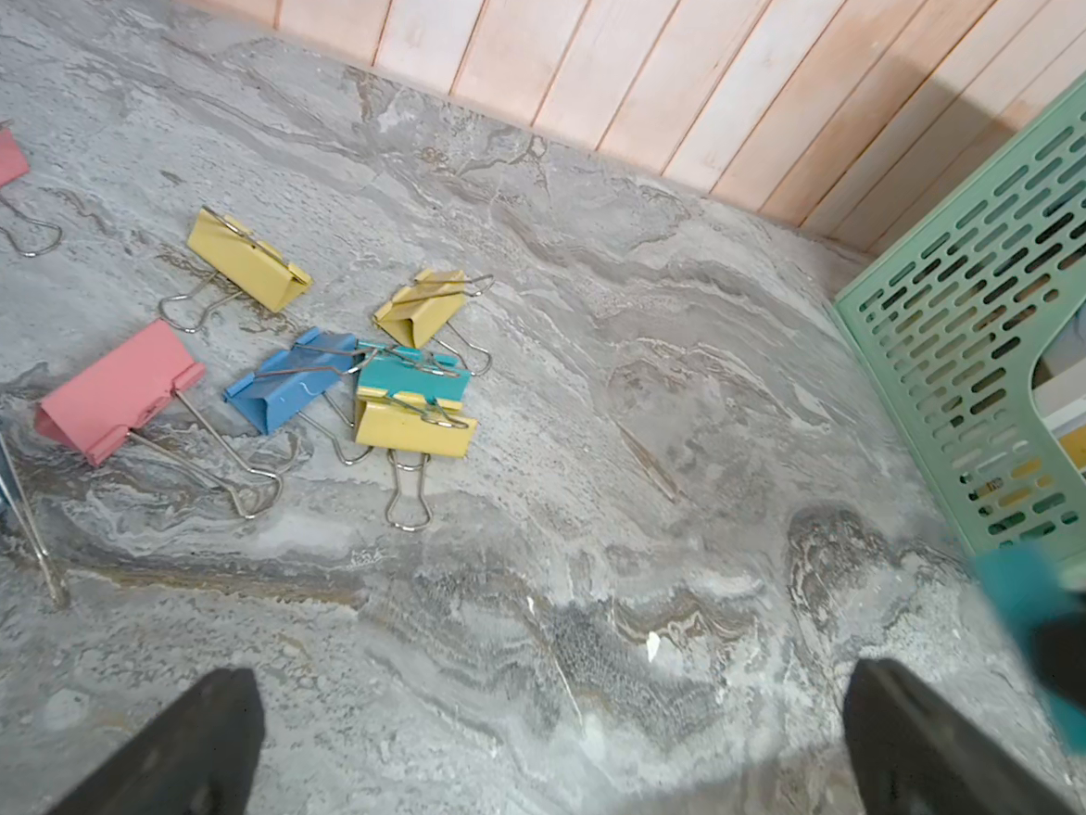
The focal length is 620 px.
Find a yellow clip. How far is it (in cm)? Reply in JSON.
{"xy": [225, 243], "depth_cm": 27.8}
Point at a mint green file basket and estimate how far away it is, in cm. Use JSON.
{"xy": [960, 305], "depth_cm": 47.6}
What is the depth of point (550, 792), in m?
0.225
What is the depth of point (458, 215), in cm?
39.2
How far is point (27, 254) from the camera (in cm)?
24.9
